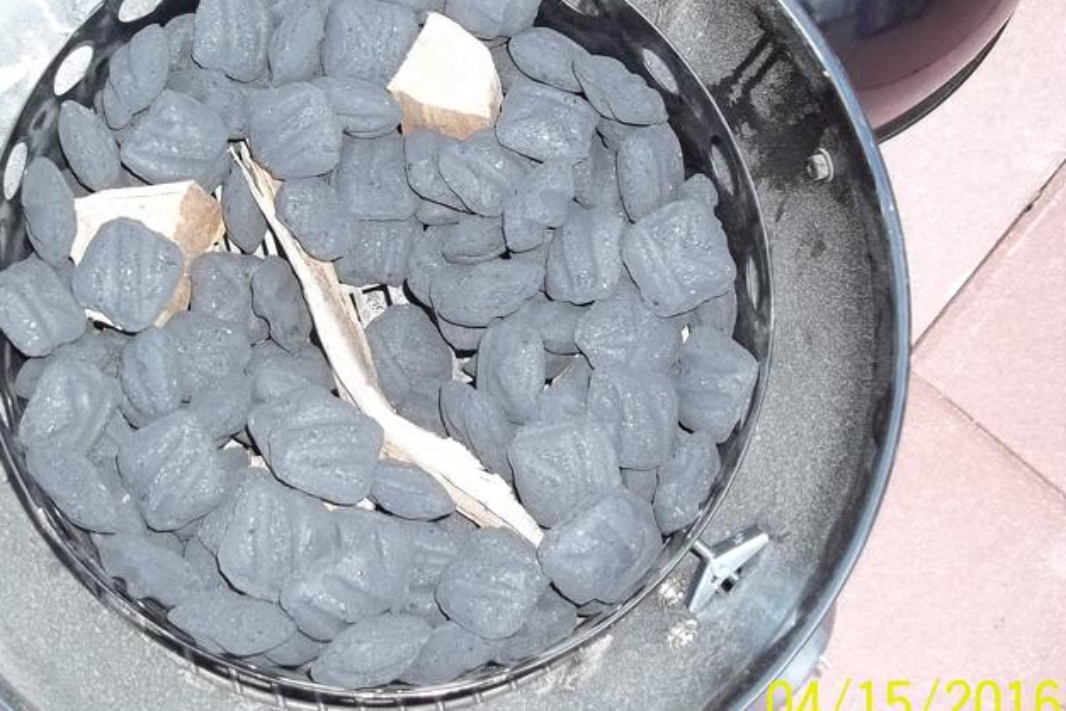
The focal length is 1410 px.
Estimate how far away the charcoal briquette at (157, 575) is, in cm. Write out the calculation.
Endpoints: (100, 535), (172, 607)
Actual size ≈ 5.1 cm
Size in pixels = sqrt((172 - 100)^2 + (607 - 535)^2) = 102 px
Depth = focal length * actual size / size in pixels = 1410 * 5.1 / 102 = 70.5 cm
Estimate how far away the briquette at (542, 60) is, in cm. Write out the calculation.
Endpoints: (508, 43), (581, 92)
Actual size ≈ 4.6 cm
Size in pixels = sqrt((581 - 508)^2 + (92 - 43)^2) = 88 px
Depth = focal length * actual size / size in pixels = 1410 * 4.6 / 88 = 73.7 cm
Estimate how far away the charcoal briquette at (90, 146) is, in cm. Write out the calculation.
Endpoints: (73, 100), (99, 191)
Actual size ≈ 4.8 cm
Size in pixels = sqrt((99 - 73)^2 + (191 - 100)^2) = 95 px
Depth = focal length * actual size / size in pixels = 1410 * 4.8 / 95 = 71.2 cm
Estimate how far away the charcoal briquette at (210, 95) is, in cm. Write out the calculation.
Endpoints: (172, 71), (246, 132)
Actual size ≈ 5.0 cm
Size in pixels = sqrt((246 - 172)^2 + (132 - 71)^2) = 96 px
Depth = focal length * actual size / size in pixels = 1410 * 5.0 / 96 = 73.4 cm
